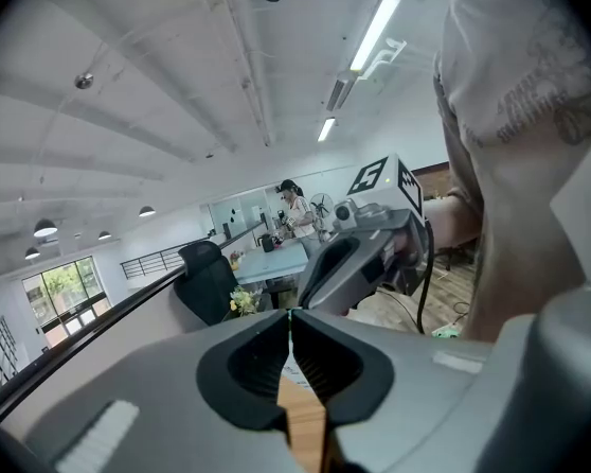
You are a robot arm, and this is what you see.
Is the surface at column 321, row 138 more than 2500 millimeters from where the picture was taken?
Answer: yes
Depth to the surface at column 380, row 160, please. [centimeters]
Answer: Somewhere near 17.3 centimeters.
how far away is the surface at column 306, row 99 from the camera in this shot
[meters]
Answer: Around 2.876 meters.
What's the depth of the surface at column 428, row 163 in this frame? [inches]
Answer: The depth is 95.0 inches.
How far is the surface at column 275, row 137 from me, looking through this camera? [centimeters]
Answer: That's 454.1 centimeters.
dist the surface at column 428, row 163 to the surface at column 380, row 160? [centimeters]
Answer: ~358.0 centimeters
